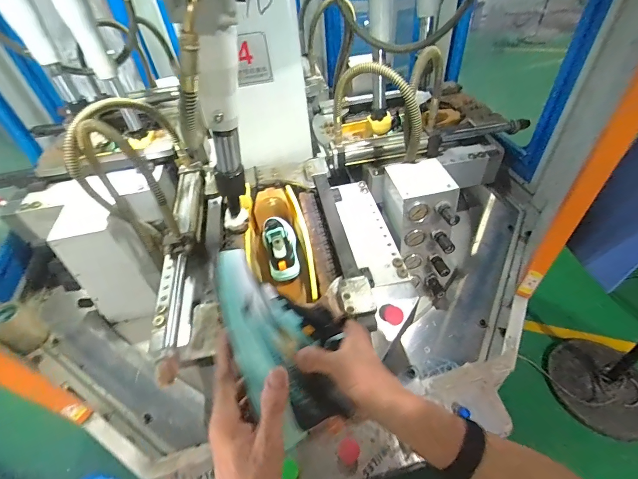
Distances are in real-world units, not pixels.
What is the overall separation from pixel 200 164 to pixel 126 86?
3.161ft

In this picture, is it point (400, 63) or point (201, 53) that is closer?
point (201, 53)

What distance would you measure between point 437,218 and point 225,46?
598mm

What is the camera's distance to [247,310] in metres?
0.334

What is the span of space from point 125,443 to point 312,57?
1281 millimetres

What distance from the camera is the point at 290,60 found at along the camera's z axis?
35.08 inches

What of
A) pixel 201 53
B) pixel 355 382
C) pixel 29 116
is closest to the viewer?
pixel 355 382

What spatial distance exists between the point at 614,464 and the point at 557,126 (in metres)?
1.352

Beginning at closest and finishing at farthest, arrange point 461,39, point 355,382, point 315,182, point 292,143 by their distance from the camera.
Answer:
point 355,382, point 315,182, point 292,143, point 461,39

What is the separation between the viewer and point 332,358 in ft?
1.141

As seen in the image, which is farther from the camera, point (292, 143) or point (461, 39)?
point (461, 39)

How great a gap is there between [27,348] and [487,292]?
1.439 metres

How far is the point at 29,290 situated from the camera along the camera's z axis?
3.452ft

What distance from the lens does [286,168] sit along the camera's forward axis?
1079mm

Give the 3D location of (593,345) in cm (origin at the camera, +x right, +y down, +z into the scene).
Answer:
(125.0, 48.4, 151.5)

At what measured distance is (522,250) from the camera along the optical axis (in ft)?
3.714

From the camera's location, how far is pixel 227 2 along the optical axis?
1.346 feet

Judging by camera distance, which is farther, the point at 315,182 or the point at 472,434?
the point at 315,182

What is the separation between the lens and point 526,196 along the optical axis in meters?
1.239

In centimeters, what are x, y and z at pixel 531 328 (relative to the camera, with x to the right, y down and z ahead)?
(105.2, 44.1, 165.1)

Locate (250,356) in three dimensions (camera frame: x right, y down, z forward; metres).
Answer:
(-0.068, 0.115, 0.327)

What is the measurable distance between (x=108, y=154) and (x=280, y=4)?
0.538 meters

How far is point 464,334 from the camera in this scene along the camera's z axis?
885 millimetres
